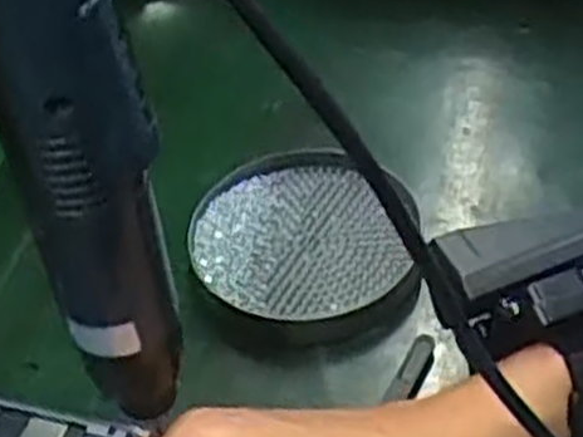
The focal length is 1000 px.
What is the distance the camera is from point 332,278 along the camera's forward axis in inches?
19.15

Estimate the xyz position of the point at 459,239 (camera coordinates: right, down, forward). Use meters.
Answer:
(0.060, 0.007, 0.355)

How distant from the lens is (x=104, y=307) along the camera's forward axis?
0.29 metres

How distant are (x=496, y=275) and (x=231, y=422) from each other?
0.340 ft

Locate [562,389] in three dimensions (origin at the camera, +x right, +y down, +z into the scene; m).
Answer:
(0.092, 0.058, 0.336)

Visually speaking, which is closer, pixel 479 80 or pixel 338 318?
pixel 338 318

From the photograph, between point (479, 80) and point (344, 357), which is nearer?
point (344, 357)

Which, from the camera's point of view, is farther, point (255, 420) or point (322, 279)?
point (322, 279)

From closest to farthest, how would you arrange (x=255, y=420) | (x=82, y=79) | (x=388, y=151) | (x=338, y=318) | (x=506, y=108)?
(x=82, y=79) < (x=255, y=420) < (x=338, y=318) < (x=388, y=151) < (x=506, y=108)

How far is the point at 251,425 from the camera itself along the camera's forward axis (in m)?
0.31

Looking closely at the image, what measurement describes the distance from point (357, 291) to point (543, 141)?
157 millimetres

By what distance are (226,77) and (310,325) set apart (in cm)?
19.8

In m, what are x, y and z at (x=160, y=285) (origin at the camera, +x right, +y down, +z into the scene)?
(-0.039, 0.020, 0.302)

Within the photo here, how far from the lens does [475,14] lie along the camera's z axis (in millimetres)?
645

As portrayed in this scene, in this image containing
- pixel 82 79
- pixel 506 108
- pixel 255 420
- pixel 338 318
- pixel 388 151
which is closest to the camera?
pixel 82 79

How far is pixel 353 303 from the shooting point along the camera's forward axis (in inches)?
18.66

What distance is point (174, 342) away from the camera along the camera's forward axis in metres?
0.32

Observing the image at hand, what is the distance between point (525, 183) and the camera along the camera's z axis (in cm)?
52.9

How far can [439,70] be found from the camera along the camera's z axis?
60.8 centimetres

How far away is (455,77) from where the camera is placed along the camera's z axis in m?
0.60

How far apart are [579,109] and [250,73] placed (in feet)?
0.63

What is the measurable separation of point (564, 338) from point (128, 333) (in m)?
0.15

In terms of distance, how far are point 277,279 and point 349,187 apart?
0.07m
